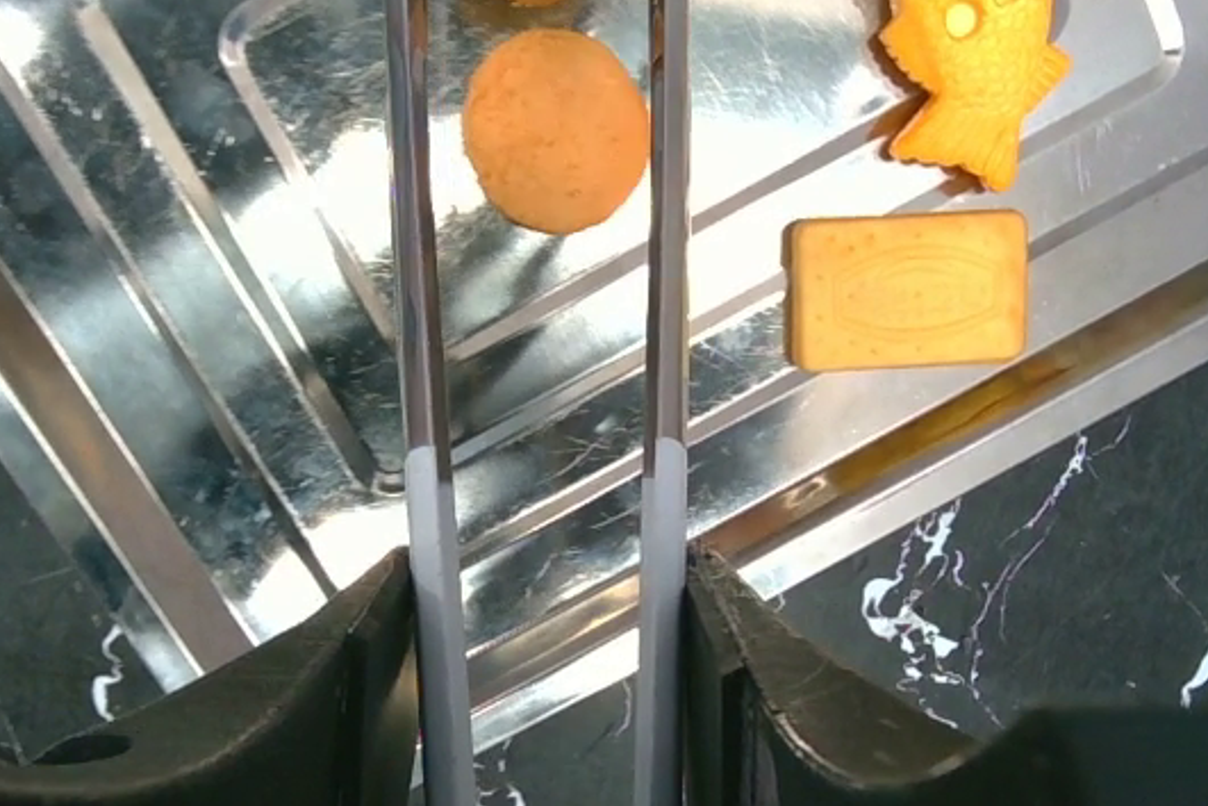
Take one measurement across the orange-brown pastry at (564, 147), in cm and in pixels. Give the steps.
True size ≈ 4.3 cm
Opposite edges: (513, 36), (599, 223)
Size in pixels = √((599 − 513)² + (223 − 36)²) = 206 px
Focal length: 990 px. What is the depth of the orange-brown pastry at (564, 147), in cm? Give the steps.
Distance from the camera = focal length × true size ÷ size in pixels = 990 × 4.3 ÷ 206 = 20.7 cm
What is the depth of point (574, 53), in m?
0.212
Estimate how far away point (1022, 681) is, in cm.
26.5
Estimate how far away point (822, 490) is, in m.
0.245
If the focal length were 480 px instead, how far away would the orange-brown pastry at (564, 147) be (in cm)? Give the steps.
Distance from the camera = focal length × true size ÷ size in pixels = 480 × 4.3 ÷ 206 = 10.0 cm
